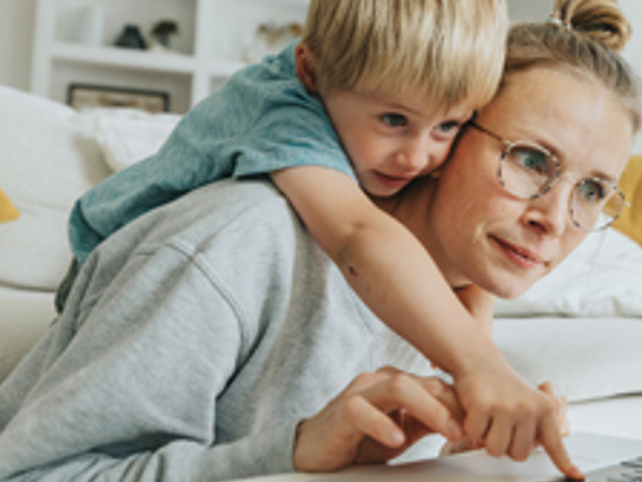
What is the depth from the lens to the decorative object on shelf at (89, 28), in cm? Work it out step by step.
Edges: (89, 5), (89, 45)
Actual size across the line of sight: about 20.2 cm
Apparent size = 45 - 5 = 40 px
Focal length: about 1010 px
Depth = focal length * actual size / apparent size = 1010 * 20.2 / 40 = 510.1 cm
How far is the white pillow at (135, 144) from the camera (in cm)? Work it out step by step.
Edges: (78, 119), (180, 119)
Actual size across the line of sight: about 20.6 cm
Apparent size = 180 - 78 = 102 px
Depth = focal length * actual size / apparent size = 1010 * 20.6 / 102 = 204.0 cm
